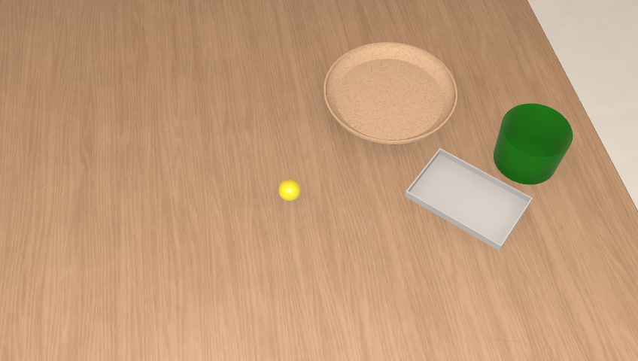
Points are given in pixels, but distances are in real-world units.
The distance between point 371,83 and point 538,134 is 0.232m.
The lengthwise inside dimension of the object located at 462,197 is 0.126m.
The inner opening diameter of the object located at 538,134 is 0.082m.
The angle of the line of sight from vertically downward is 34°.
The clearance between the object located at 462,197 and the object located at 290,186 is 0.128m.
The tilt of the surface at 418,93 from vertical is 90°.
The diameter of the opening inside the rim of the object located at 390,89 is 0.174m.
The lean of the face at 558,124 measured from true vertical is 2°.
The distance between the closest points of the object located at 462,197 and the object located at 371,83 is 0.020m.
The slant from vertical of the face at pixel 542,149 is 90°.
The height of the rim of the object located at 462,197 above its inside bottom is 0.009m.
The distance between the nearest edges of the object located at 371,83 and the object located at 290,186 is 0.101m.
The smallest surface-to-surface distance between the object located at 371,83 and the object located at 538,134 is 0.066m.
